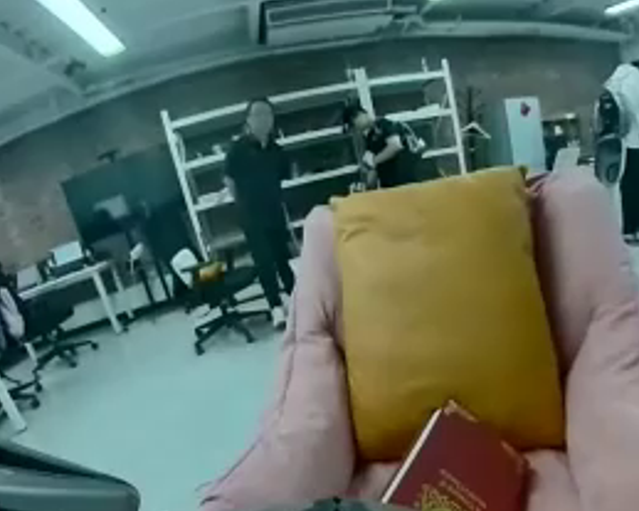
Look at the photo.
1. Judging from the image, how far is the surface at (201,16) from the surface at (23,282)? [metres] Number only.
3.50
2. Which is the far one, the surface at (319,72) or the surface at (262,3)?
surface at (319,72)
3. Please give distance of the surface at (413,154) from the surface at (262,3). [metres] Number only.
2.03
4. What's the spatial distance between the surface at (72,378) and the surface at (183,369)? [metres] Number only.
1.21
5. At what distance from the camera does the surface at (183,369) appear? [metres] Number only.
2.38
